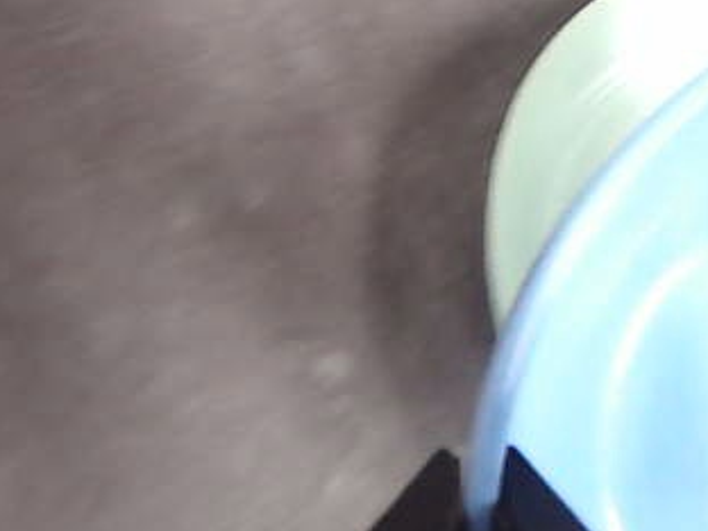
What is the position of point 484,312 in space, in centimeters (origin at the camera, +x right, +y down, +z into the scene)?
(3.8, 1.4, 29.7)

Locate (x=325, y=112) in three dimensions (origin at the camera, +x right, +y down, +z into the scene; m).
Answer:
(-0.008, -0.045, 0.301)

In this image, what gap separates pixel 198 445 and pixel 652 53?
181mm

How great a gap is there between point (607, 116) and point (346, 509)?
141 millimetres

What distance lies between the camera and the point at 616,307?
0.505 feet

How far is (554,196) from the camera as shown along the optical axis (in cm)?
29.9

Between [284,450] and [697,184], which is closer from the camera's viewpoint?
[697,184]

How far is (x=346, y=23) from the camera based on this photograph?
31.0 cm

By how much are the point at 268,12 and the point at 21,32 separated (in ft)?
0.219

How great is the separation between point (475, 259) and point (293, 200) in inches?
2.17

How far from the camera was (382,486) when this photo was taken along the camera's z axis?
0.279 metres

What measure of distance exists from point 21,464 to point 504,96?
0.169 meters

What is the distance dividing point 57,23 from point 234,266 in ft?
0.269

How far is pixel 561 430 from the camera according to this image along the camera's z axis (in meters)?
0.152

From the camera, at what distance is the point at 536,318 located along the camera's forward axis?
113 mm

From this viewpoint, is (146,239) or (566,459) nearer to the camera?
(566,459)

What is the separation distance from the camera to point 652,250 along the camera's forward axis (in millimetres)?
152

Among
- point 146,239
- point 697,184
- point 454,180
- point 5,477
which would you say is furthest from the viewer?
point 454,180

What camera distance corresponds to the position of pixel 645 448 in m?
0.160

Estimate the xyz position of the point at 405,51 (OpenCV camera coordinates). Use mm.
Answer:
(15, -65, 312)

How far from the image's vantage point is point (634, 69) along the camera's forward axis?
315 millimetres

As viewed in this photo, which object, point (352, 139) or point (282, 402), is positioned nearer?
point (282, 402)

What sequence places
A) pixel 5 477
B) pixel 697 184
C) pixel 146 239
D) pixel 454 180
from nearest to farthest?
pixel 697 184 < pixel 5 477 < pixel 146 239 < pixel 454 180
